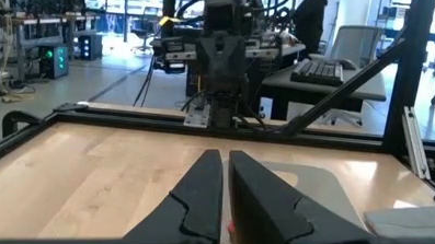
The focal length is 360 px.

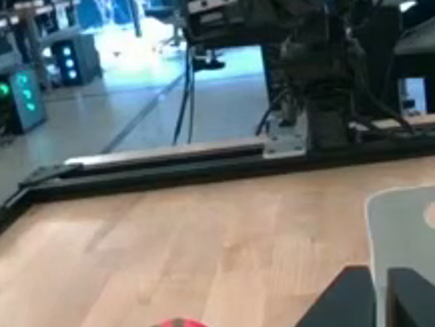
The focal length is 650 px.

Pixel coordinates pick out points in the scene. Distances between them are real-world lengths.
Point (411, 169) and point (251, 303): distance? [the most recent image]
29.7 cm or so.
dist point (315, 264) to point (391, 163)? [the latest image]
I'd say 24.0 cm.
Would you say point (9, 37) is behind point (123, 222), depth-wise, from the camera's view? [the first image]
Yes
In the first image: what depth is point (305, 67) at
Around 124.4 cm.
